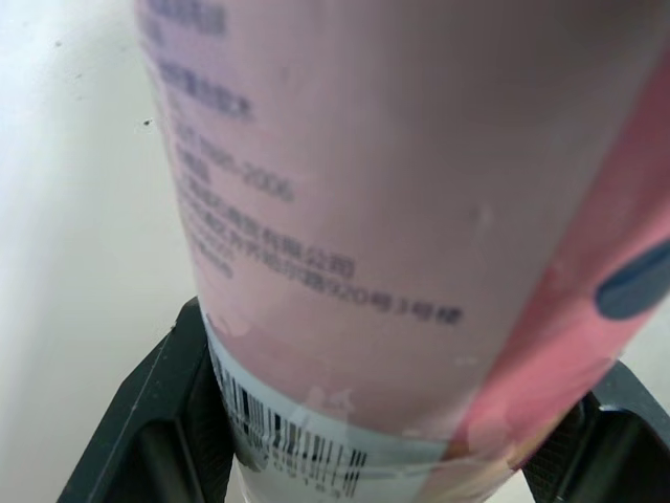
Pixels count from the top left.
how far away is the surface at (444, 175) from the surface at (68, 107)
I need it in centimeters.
about 17.4 cm

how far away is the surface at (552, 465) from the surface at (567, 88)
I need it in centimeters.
about 6.0 cm

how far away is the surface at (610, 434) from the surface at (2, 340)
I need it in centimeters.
about 15.5 cm

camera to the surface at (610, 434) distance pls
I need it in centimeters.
about 6.0 cm

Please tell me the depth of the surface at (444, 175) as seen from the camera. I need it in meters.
about 0.042 m

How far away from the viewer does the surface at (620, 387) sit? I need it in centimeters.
about 6.3 cm

